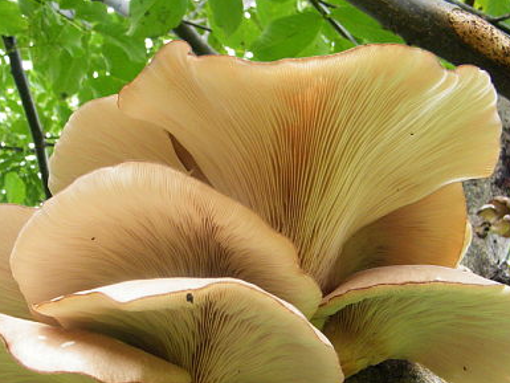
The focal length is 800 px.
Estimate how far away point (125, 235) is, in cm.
28.1
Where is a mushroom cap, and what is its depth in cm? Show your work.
Pixel: (323, 134)
Opposite edges: (122, 110), (498, 147)
Size in the image = √((498 - 122)² + (147 - 110)²) = 378 px
Physical size ≈ 13.4 cm
Distance = focal length · physical size / size in the image = 800 · 13.4 / 378 = 28.4 cm
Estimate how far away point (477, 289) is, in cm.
26.3
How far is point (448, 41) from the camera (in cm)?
33.5
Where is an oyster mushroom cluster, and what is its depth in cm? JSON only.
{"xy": [233, 248], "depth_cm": 27.3}
